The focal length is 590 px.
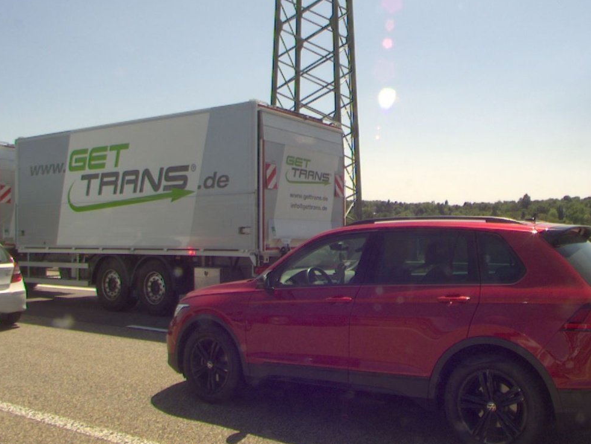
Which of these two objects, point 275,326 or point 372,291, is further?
point 275,326

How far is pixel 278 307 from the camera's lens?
503 cm

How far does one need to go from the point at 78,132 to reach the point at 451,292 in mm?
10707

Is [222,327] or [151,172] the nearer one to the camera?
[222,327]

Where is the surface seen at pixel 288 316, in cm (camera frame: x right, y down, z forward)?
(-5, 75, 490)

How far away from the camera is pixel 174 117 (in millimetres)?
11179

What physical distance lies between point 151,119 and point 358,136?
136ft

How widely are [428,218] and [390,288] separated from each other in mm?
596

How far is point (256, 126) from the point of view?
33.0 feet

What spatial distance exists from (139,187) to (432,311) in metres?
8.61

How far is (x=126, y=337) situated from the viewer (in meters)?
9.23

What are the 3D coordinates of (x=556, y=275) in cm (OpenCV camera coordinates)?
(176, 35, 380)

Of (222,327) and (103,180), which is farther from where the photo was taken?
(103,180)

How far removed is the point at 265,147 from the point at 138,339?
3.46 meters

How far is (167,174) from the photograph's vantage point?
1123cm

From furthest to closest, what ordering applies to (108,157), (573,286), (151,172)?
1. (108,157)
2. (151,172)
3. (573,286)

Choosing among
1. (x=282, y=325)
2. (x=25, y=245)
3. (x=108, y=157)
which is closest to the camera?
(x=282, y=325)

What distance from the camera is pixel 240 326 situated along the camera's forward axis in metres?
5.20

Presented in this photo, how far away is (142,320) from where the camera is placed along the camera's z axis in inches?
436

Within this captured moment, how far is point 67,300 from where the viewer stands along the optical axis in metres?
14.4

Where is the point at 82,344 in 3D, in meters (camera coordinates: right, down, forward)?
(-2.95, 1.66, 8.63)

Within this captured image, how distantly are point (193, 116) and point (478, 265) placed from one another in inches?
305

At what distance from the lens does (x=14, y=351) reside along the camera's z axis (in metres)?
8.20
